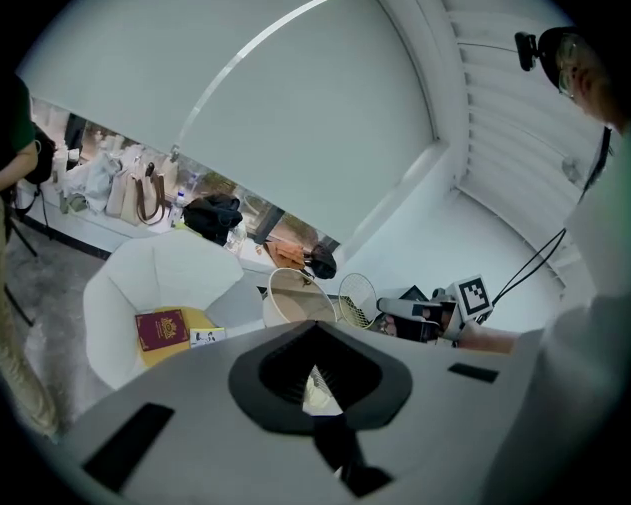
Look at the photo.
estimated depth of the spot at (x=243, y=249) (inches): 44
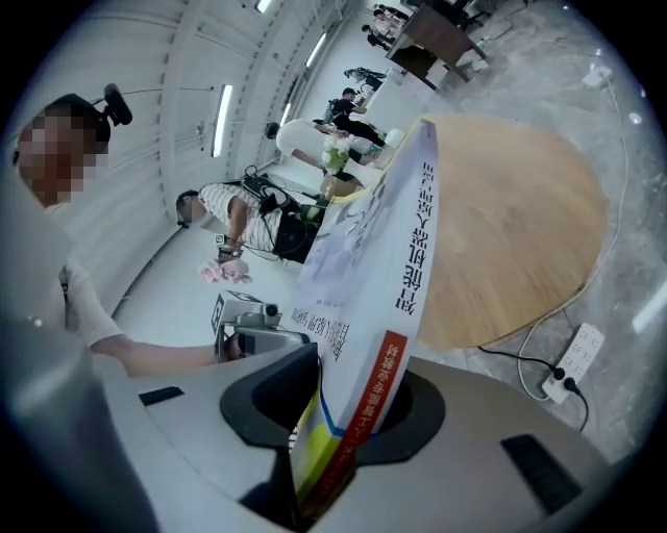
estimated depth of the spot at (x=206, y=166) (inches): 80
